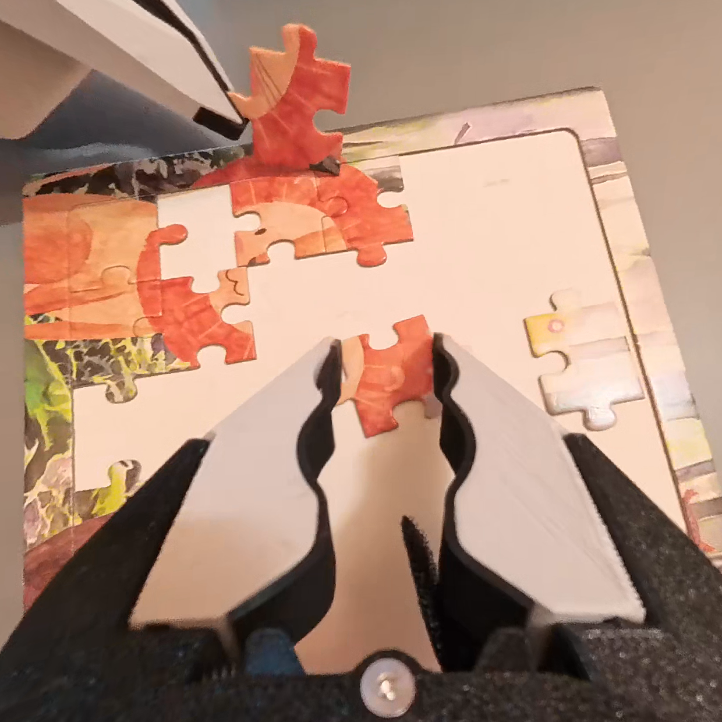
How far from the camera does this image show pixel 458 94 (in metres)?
0.182

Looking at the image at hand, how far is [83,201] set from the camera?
0.608 ft

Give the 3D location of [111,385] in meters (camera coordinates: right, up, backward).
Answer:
(-0.083, -0.010, -0.164)

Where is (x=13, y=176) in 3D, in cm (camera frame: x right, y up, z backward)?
(-12.9, 6.7, -19.1)

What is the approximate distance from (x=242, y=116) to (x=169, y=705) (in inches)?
6.40

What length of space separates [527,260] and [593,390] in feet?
0.164

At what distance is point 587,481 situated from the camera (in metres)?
0.079

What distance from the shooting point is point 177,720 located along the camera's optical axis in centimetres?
4.8

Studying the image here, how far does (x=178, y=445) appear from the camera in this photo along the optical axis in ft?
0.514

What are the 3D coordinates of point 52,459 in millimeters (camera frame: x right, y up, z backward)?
(-100, -34, -160)

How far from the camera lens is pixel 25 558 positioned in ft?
0.497

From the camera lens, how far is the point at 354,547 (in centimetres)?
14.2

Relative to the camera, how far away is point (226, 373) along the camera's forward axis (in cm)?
16.2

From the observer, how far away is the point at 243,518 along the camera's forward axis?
0.076 m
